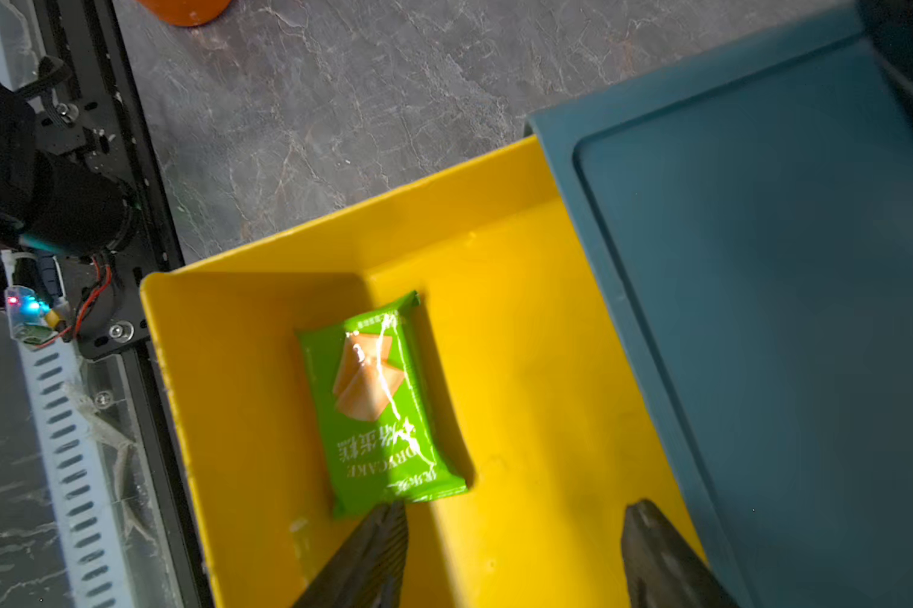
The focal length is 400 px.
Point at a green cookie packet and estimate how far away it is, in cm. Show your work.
Position in the image: (387, 464)
Opposite edges: (318, 422), (425, 395)
Apparent size = √((425 − 318)² + (422 − 395)²) = 110 px
Real size ≈ 4.5 cm
Distance = focal length × real size ÷ apparent size = 400 × 4.5 ÷ 110 = 16.4 cm
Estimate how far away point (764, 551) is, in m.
0.097
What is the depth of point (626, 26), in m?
0.368
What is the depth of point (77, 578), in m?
0.290
